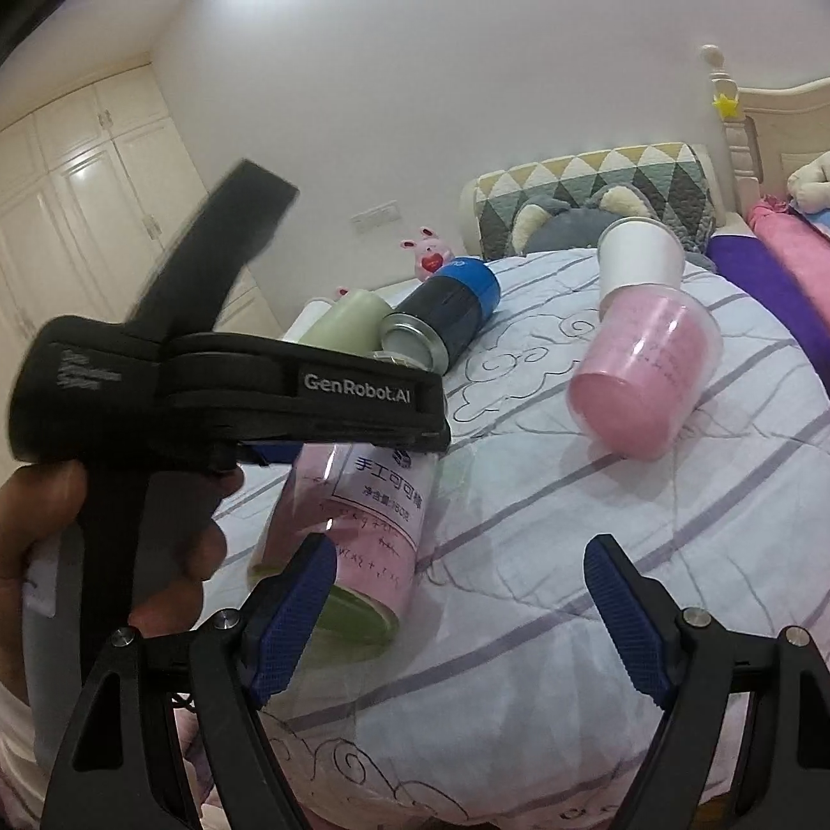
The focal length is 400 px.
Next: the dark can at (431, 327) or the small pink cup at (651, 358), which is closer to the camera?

The small pink cup

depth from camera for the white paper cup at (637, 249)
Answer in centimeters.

22.1 cm

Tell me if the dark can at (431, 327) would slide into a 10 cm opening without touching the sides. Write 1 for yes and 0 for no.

1

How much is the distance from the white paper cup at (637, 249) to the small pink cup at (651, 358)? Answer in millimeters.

124 mm

